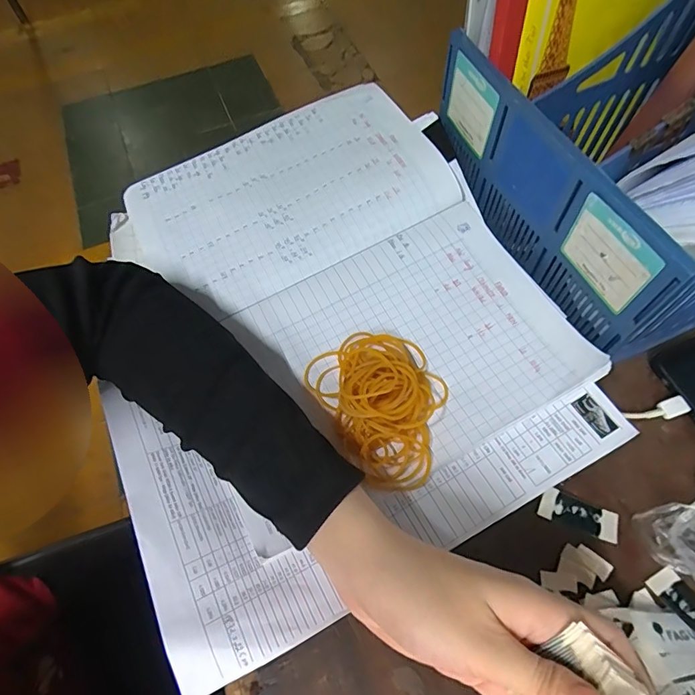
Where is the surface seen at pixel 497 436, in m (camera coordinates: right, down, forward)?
(0.097, 0.057, 0.287)

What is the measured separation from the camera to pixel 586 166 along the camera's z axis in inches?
10.24

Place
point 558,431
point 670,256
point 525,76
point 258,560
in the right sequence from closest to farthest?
point 670,256
point 258,560
point 558,431
point 525,76

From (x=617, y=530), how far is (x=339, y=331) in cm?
22.1

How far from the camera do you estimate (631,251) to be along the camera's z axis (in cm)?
24.4

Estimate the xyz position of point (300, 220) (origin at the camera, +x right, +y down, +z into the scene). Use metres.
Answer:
(-0.037, -0.100, 0.350)

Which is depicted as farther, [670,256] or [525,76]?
[525,76]

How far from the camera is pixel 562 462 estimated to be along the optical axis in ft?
0.90

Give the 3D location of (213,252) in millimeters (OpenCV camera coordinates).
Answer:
(-106, -75, 352)

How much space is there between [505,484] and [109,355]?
0.27m

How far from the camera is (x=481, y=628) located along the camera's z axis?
0.645 feet

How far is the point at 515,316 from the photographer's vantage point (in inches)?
12.33

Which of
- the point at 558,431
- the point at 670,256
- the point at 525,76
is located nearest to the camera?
the point at 670,256

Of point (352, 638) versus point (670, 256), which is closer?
point (670, 256)

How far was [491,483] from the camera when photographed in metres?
0.28

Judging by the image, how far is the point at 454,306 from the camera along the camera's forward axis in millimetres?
322

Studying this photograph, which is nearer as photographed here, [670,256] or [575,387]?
[670,256]

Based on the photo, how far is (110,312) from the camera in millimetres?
268

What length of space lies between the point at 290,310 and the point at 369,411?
103mm

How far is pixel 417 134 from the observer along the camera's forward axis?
367 millimetres

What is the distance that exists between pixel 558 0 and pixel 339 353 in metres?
0.27

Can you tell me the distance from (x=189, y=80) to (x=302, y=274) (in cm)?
125.5

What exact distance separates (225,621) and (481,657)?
131mm
